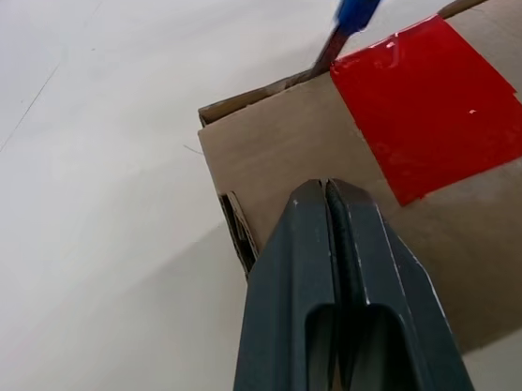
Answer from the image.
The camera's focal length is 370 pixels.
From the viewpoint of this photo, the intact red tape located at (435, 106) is 10.9 cm away.
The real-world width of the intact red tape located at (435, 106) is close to 4.5 cm.
